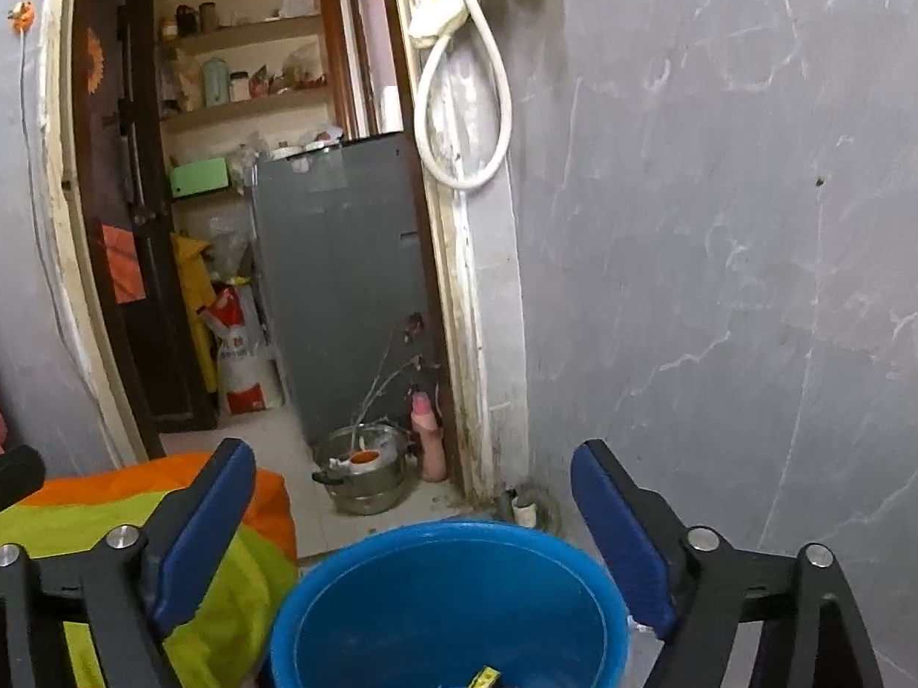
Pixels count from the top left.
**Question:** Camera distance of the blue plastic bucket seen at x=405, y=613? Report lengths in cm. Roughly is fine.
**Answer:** ~40 cm

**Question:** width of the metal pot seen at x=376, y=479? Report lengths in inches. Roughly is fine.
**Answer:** ~9 in

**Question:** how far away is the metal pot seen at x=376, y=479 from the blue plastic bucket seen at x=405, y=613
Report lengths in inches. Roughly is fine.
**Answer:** ~24 in

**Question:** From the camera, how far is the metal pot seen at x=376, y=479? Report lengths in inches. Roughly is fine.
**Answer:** ~40 in

